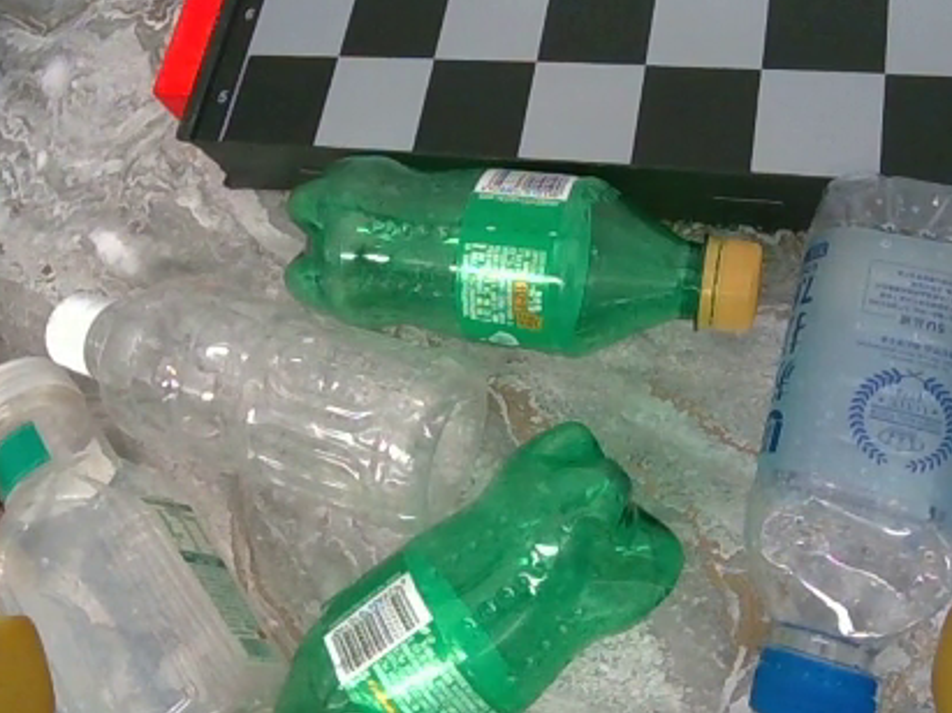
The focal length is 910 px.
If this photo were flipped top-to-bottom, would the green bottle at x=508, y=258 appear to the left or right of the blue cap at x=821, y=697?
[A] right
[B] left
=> [B] left
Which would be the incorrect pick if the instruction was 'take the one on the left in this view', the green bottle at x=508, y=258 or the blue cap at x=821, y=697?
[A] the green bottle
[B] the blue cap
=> [B] the blue cap
